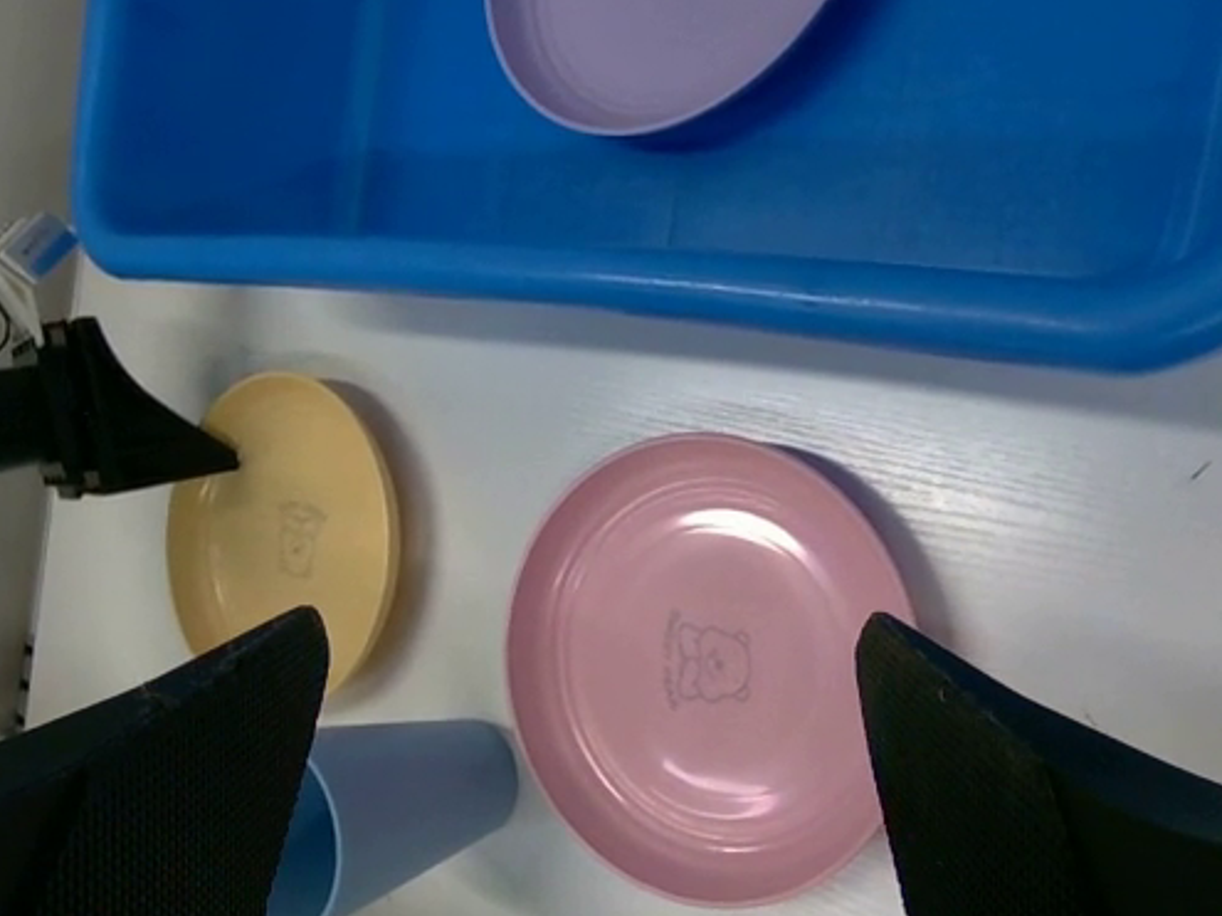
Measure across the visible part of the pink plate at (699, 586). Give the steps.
Physical size ≈ 19.9 cm
Edge pixels: (670, 894), (736, 439)
Apparent size = √((736 − 670)² + (894 − 439)²) = 460 px
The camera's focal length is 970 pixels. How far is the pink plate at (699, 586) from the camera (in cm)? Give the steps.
Depth = focal length × physical size / apparent size = 970 × 19.9 / 460 = 42.0 cm
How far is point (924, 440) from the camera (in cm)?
38.5
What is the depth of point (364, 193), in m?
0.551
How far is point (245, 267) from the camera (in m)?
0.393
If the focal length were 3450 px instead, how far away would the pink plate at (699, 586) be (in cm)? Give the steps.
Depth = focal length × physical size / apparent size = 3450 × 19.9 / 460 = 149.2 cm
